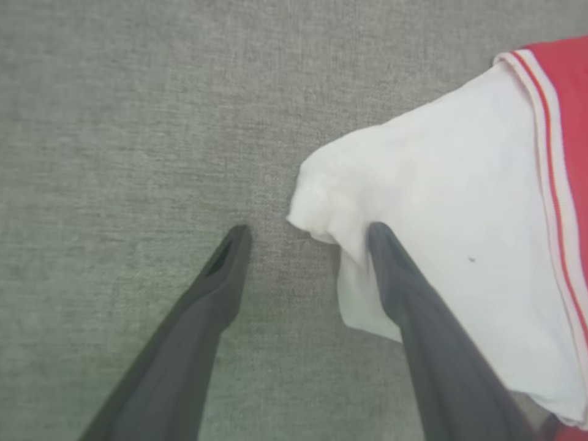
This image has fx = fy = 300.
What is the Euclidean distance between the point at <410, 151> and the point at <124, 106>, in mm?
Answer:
105
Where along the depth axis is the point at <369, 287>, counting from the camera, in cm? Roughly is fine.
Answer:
11
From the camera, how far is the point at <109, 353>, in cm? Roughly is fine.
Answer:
10
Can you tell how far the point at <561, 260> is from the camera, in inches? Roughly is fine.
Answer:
5
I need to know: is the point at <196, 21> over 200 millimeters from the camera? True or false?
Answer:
False.
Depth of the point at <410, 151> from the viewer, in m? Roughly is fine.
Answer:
0.11
